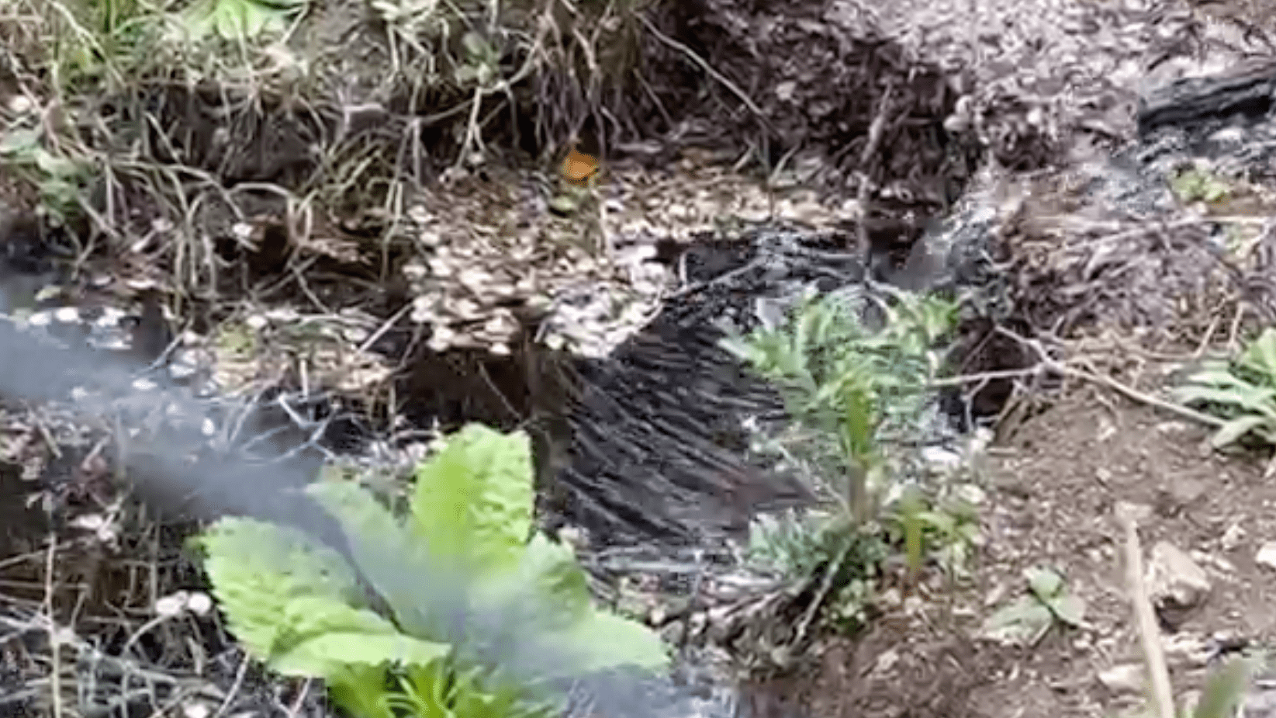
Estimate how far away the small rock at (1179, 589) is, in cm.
245.5
